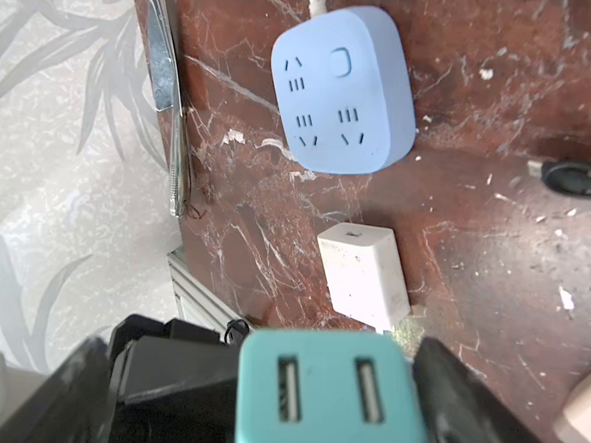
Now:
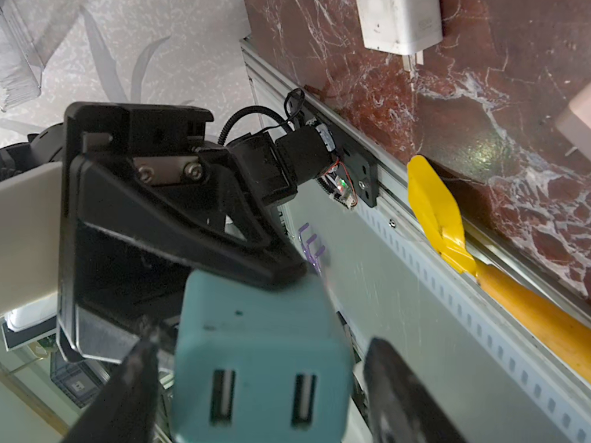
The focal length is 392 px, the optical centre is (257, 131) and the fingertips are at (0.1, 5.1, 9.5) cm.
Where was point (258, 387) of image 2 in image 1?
out of view
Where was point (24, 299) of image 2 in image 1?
out of view
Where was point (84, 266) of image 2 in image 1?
out of view
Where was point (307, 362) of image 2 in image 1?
out of view
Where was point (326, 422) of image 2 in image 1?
out of view
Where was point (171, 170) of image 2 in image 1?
out of view
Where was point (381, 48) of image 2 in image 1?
[354, 317]
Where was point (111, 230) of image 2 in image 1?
out of view
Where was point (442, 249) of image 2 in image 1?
out of view
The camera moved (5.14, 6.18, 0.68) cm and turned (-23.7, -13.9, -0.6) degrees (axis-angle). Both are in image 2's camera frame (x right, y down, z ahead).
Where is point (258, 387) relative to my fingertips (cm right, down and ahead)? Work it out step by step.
Match in image 1: out of view, so can't triangulate
Estimated depth ≈ 8.5 cm
Right of the camera ≈ 0.0 cm
Down from the camera ≈ 5.2 cm
From the fingertips = (right, down, depth) − fingertips = (0.0, 5.2, 8.5) − (0.1, 5.1, 9.5) = (-0.1, 0.1, -1.0) cm
Between the fingers? yes
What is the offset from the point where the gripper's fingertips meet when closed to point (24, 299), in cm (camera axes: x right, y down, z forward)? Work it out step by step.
Match in image 1: out of view, so can't triangulate
Estimated depth ≈ 14.4 cm
Right of the camera ≈ -8.6 cm
Down from the camera ≈ 5.8 cm
From the fingertips = (right, down, depth) − fingertips = (-8.6, 5.8, 14.4) − (0.1, 5.1, 9.5) = (-8.7, 0.7, 4.9) cm
Between the fingers? no
